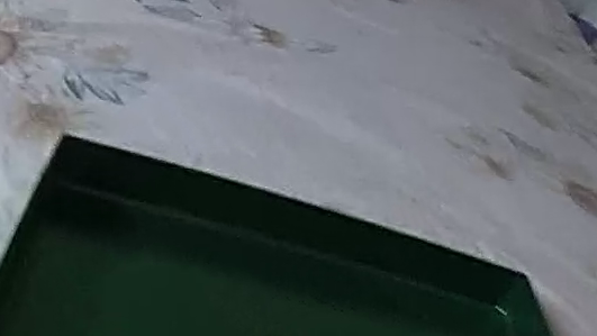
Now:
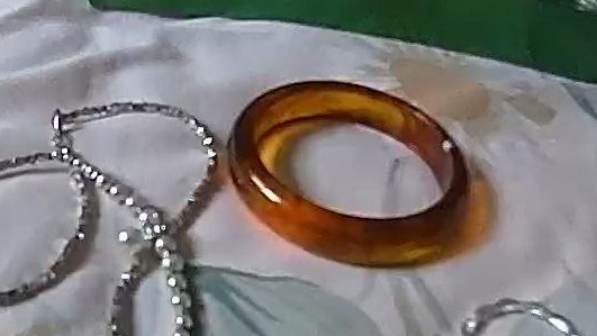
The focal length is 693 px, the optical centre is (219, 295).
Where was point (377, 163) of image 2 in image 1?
out of view
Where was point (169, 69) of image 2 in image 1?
out of view
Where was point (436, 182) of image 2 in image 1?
out of view
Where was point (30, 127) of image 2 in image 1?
out of view
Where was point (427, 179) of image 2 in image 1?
out of view
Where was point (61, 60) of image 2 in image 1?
out of view
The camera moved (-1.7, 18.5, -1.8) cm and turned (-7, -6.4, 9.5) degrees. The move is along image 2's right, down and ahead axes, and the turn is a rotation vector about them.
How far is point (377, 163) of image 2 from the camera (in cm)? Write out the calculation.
Match in image 1: out of view, so can't triangulate
Depth by eye ≈ 21.6 cm
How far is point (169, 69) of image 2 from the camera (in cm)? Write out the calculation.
Match in image 1: out of view, so can't triangulate
Depth by eye ≈ 23.8 cm
